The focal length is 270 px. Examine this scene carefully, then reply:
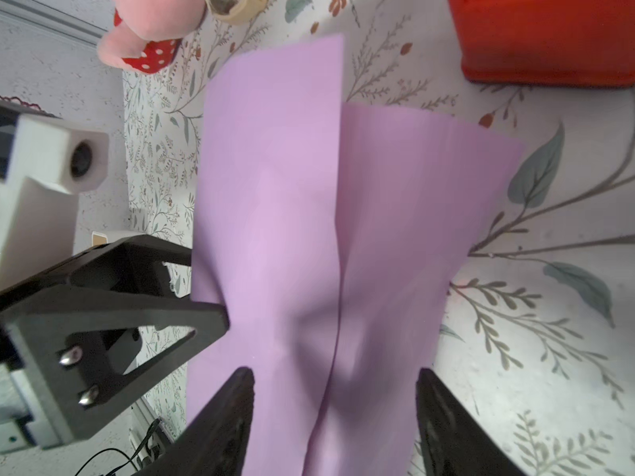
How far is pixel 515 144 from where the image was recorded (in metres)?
0.110

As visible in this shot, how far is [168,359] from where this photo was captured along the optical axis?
0.142 m

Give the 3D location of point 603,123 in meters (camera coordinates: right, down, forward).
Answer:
(0.106, -0.040, 0.090)

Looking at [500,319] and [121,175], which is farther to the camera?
[121,175]

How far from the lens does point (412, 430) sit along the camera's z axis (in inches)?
5.91

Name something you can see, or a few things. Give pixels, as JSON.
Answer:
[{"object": "overlapped sheet", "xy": [306, 206]}]

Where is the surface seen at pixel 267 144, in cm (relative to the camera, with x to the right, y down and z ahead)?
(-1.7, -3.1, 9.6)

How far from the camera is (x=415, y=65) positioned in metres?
0.140

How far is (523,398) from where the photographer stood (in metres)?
0.114

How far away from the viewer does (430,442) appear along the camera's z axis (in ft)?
0.264

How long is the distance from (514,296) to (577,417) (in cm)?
4.8

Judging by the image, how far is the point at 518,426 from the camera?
116mm

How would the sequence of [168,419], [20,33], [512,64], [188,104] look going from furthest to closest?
[20,33]
[168,419]
[188,104]
[512,64]

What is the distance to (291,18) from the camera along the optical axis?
0.208 metres

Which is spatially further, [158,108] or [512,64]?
[158,108]

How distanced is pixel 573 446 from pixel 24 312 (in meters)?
0.227

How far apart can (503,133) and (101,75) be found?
2.751 ft

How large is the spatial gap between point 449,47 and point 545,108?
0.055 meters
